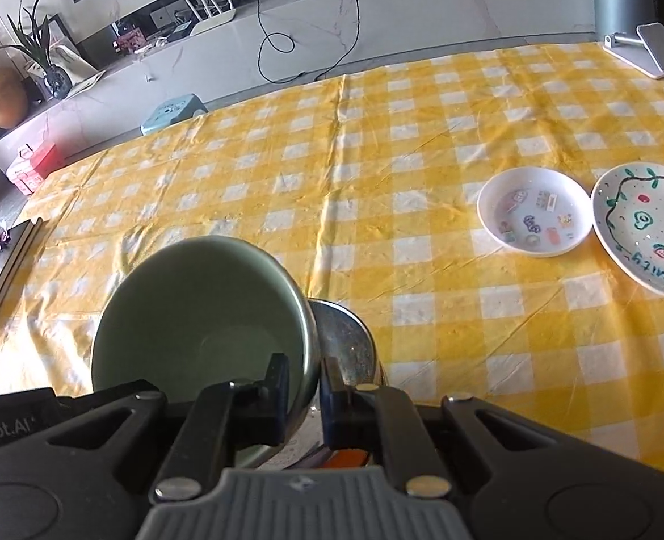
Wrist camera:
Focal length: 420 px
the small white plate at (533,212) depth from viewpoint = 32 centimetres.
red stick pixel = Not in view.
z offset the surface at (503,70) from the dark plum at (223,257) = No dark plum in view.
